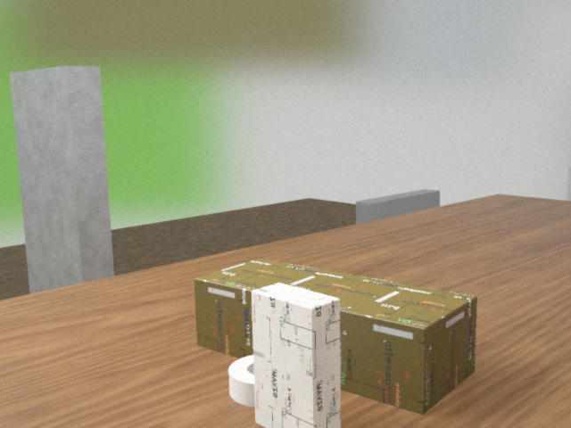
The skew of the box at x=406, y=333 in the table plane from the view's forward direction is 51°.
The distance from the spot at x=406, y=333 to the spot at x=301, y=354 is 4 inches.
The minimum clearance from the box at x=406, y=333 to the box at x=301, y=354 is 2 inches.
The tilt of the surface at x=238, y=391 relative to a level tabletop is 90°.
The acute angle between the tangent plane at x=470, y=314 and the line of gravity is 0°.
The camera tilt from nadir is 80°.
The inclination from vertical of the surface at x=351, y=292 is 90°.
